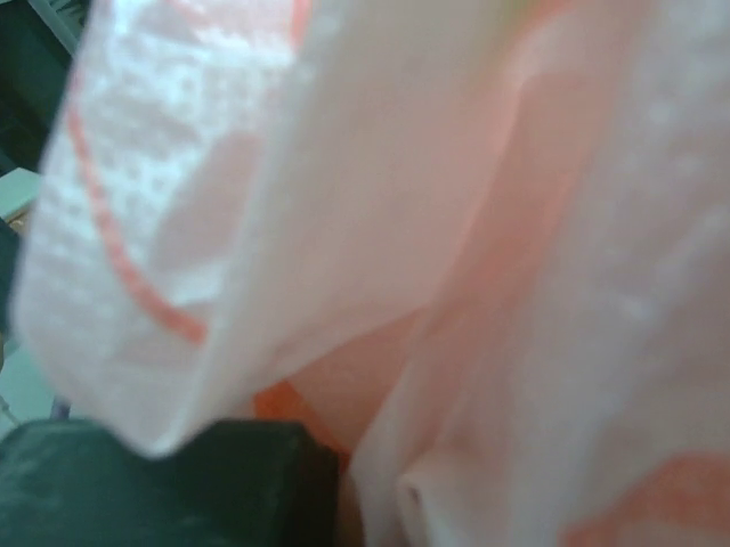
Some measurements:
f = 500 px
Input: Along the viewing direction, how far away is pixel (x=250, y=500)? Tell me briefly.
Output: The depth is 37 mm.
Input: Compute the norm of the vector from pixel (x=209, y=499) to pixel (x=14, y=484). Tell me briefly.
Output: That's roughly 12 mm.
Input: how far away is pixel (x=162, y=486) from the camera in this shot
Tell me briefly.
Output: Somewhere near 32 mm.
Input: Depth of pixel (x=14, y=484) from the viewer? Tell me briefly.
Output: About 33 mm from the camera.
Input: Measure pixel (x=225, y=495) to pixel (x=116, y=478), straight line. Tell me briefly.
Output: 7 mm or so.
Input: Would you say pixel (x=225, y=495) sits under 16 mm away from the camera? Write 1 for yes and 0 for no.
Output: 0
